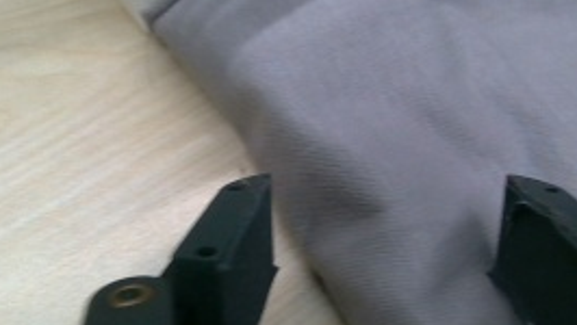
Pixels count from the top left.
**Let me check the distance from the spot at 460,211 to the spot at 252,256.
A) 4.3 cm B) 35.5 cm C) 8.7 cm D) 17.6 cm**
A

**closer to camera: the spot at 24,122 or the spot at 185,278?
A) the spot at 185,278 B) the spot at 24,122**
A

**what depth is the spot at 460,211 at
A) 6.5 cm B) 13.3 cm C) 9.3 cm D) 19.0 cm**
C

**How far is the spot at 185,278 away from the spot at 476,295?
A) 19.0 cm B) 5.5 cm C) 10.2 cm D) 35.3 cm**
B

